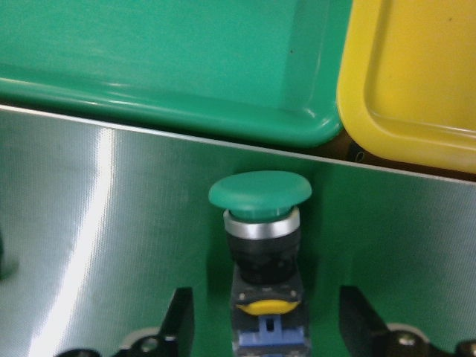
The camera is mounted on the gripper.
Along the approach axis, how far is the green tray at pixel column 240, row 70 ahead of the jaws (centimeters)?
About 6.6 centimeters along the axis.

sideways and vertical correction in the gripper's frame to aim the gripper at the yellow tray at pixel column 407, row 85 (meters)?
The gripper should go 0.090 meters right and 0.108 meters up.

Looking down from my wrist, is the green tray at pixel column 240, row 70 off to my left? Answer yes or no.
Yes.

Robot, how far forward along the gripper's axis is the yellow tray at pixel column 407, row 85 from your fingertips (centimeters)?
The yellow tray at pixel column 407, row 85: 6.2 centimeters.

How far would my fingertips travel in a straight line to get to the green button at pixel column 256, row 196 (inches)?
Distance is 2.2 inches.

